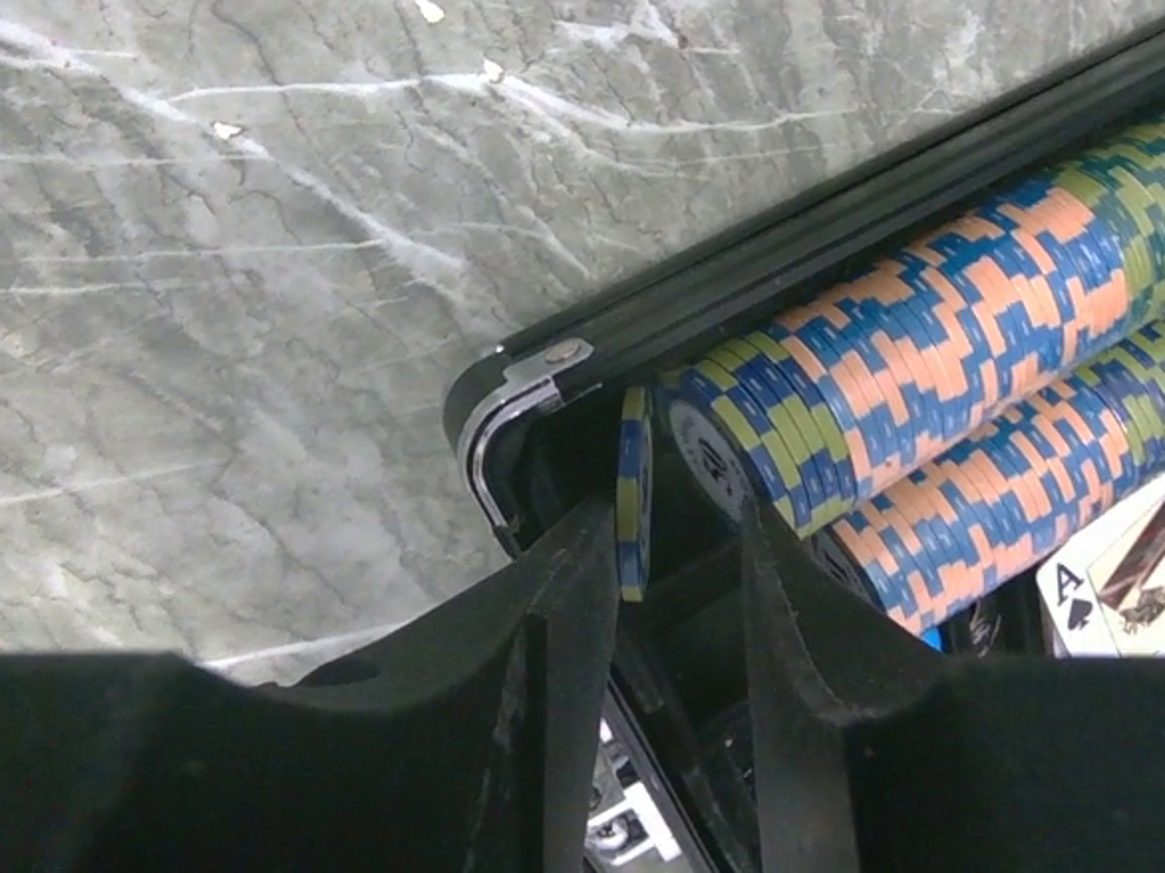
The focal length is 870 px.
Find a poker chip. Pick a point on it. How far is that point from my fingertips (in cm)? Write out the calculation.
Where the fingertips would meet: at (674, 516), depth: about 14.9 cm
Poker chip: at (637, 400), depth: about 14.8 cm
Forward = object depth - fingertip depth = 14.8 - 14.9 = -0.1 cm
Right of the fingertips: about -0.6 cm
Down from the fingertips: about -2.0 cm
Straight-line distance = sqrt(forward^2 + right^2 + down^2) = sqrt((-0.1)^2 + (-0.6)^2 + (-2.0)^2) = 2.1 cm
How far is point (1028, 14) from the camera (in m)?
0.188
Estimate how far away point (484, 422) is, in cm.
13.2
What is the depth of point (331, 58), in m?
0.135
